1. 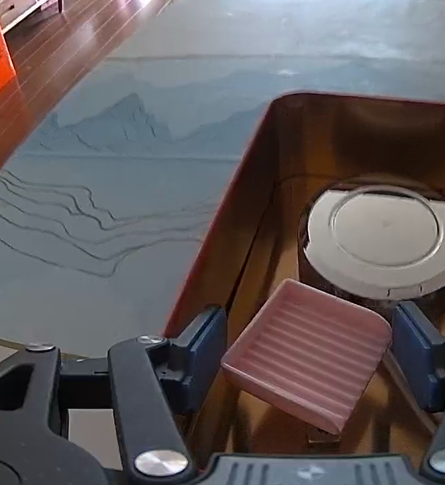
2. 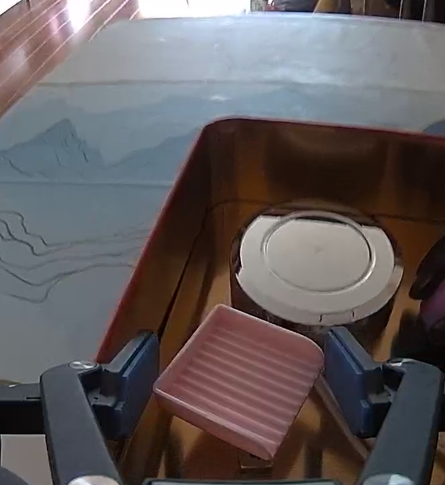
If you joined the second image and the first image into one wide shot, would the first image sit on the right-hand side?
No
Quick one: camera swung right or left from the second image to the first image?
Left
